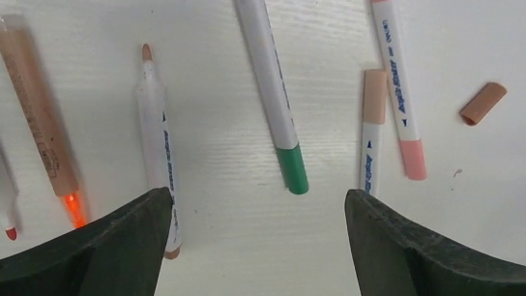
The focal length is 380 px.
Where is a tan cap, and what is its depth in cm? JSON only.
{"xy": [376, 78], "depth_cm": 21.4}
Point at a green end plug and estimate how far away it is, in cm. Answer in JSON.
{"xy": [290, 158], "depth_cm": 21.2}
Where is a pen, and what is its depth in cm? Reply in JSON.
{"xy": [11, 32], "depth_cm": 15.5}
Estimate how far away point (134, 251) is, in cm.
11.3
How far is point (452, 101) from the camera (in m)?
0.243
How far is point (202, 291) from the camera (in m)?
0.229
